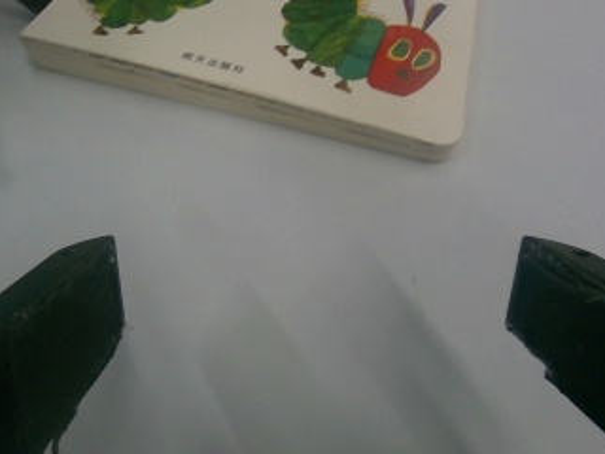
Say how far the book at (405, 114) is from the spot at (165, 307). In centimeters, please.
10.8 cm.
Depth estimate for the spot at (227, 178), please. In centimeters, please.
14.9 cm.
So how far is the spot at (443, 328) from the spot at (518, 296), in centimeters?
4.7 cm.
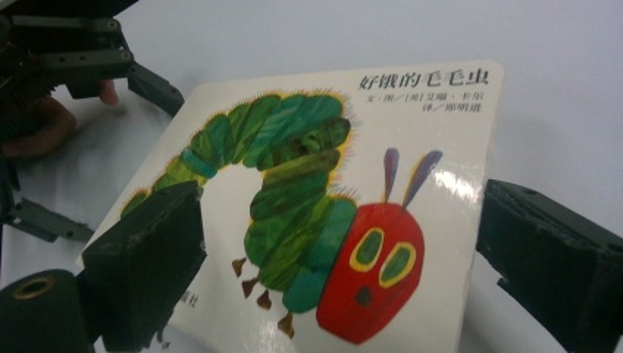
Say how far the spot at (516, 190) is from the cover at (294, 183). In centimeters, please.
7.7 cm.
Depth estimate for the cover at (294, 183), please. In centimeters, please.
13.1 cm.
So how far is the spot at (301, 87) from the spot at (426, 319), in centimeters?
11.7 cm.
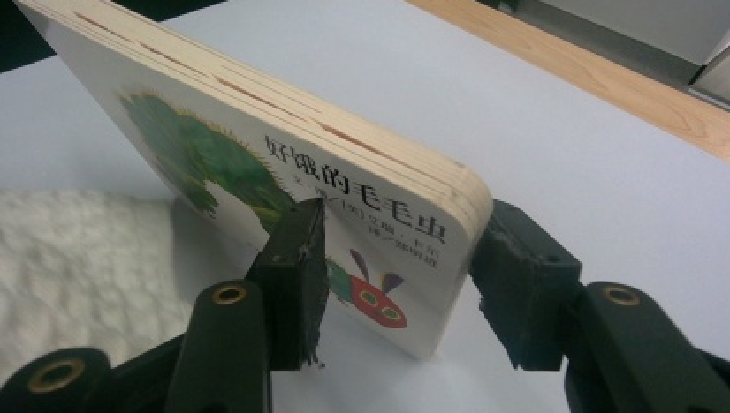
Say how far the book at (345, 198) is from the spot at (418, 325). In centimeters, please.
7.2 cm.
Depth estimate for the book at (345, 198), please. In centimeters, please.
8.9 cm.
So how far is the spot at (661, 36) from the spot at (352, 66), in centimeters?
170.9 cm.
